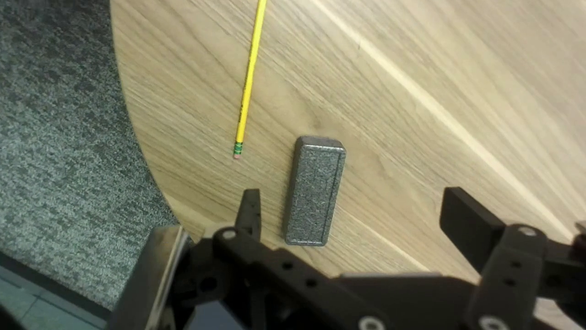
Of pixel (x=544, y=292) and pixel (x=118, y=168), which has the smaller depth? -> Checking pixel (x=544, y=292) against pixel (x=118, y=168), the one with less depth is pixel (x=544, y=292).
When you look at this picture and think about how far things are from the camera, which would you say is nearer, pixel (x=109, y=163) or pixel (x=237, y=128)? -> Weighing pixel (x=109, y=163) against pixel (x=237, y=128) for camera distance, the nearer is pixel (x=237, y=128).
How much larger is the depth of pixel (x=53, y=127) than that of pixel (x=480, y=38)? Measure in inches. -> The front-to-back separation from pixel (x=480, y=38) back to pixel (x=53, y=127) is 27.2 inches.
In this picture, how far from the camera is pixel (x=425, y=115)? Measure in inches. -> The distance between the lens and pixel (x=425, y=115) is 14.9 inches.
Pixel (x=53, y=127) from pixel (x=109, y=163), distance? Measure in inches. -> Pixel (x=53, y=127) and pixel (x=109, y=163) sit about 7.4 inches from each other.
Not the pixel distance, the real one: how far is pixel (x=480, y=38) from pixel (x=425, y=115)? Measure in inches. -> Pixel (x=480, y=38) and pixel (x=425, y=115) sit about 3.7 inches from each other.
